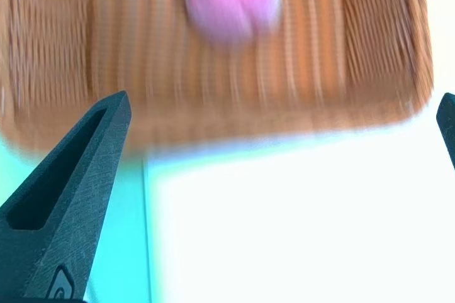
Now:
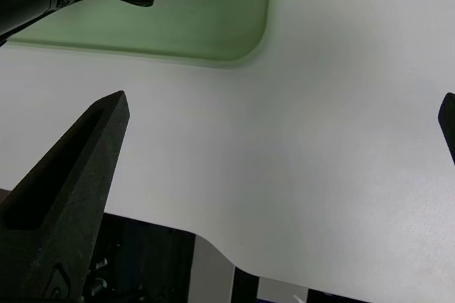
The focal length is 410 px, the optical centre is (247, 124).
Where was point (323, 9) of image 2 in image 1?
out of view
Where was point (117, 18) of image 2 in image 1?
out of view
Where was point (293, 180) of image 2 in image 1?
out of view
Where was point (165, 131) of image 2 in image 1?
out of view
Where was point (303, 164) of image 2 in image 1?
out of view
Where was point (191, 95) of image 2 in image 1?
out of view
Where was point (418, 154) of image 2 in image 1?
out of view
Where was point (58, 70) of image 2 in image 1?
out of view
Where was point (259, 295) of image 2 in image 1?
out of view
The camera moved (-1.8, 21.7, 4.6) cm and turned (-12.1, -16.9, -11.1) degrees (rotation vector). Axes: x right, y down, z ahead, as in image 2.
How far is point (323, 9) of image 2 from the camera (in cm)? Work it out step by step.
Match in image 1: out of view, so can't triangulate
Depth by eye: about 31.4 cm
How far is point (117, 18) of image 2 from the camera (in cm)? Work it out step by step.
Match in image 1: out of view, so can't triangulate
Depth by eye: about 35.9 cm
